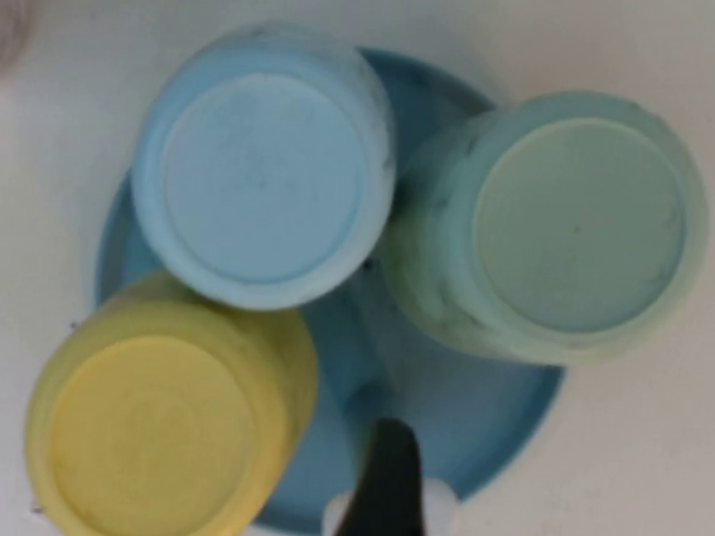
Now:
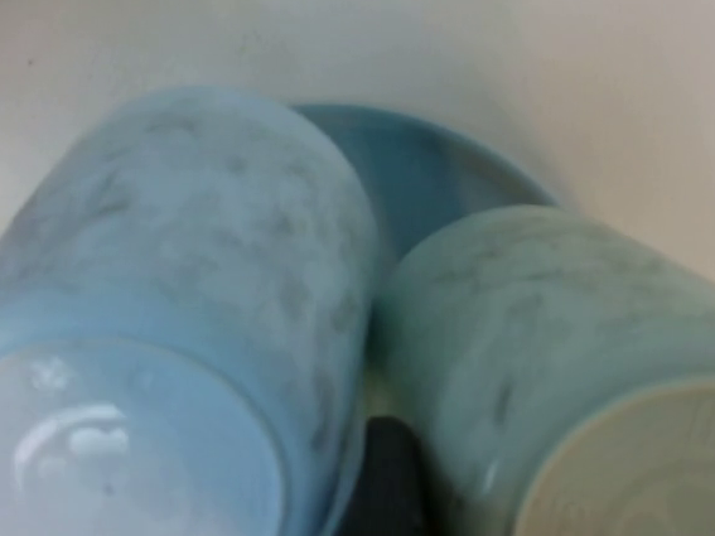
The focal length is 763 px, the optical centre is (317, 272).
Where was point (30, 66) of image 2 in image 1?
[91, 22]
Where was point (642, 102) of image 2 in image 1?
[553, 41]
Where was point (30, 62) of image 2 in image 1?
[91, 19]
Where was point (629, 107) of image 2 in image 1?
[544, 45]
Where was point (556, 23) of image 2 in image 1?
out of view
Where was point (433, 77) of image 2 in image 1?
[399, 25]
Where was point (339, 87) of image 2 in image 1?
[329, 34]
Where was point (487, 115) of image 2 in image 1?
[440, 52]
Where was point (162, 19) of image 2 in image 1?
out of view
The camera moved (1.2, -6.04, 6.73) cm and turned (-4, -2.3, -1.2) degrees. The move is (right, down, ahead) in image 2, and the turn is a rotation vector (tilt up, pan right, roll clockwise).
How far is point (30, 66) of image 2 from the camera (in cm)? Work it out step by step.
In image 1: (91, 22)
Lens distortion: small
Corrected for the turn = (91, 22) rotated by (4, 2.3, 1.2) degrees = (124, -40)
Shift in y = -40 - 66 = -106 px
Pixels from centre = -40 - 272 = -312 px
Depth = (focal length * move down - pixels from centre * move ahead) / shift = (763 * (-6.04) - (-312) * 6.73) / (-106) = (-4608.52 - (-2099.76)) / (-106) = -2508.76 / (-106) = 23.7 cm
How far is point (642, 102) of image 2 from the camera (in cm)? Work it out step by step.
In image 1: (553, 41)
Lens distortion: small
Corrected for the turn = (553, 41) rotated by (4, 2.3, 1.2) degrees = (599, -17)
Shift in y = -17 - 102 = -119 px
Pixels from centre = -17 - 272 = -289 px
Depth = (focal length * move down - pixels from centre * move ahead) / shift = (763 * (-6.04) - (-289) * 6.73) / (-119) = (-4608.52 - (-1944.97)) / (-119) = -2663.55 / (-119) = 22.4 cm
